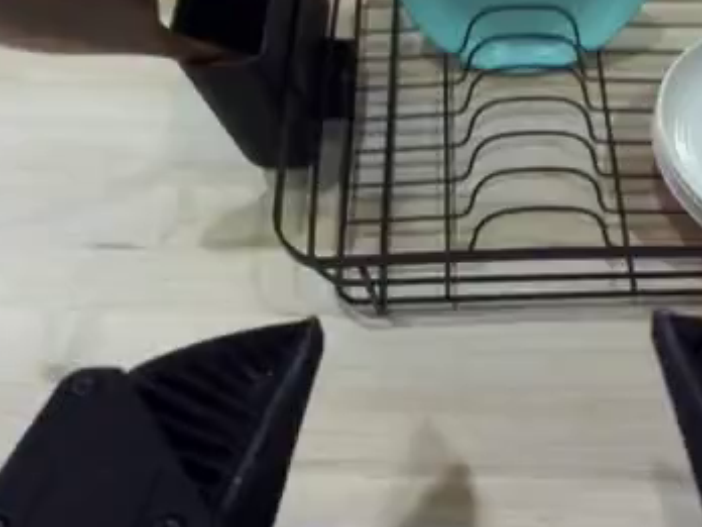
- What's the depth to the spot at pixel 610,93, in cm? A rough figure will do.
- About 50 cm
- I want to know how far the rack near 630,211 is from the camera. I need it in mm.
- About 452 mm
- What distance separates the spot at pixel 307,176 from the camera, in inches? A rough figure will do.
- About 20 in
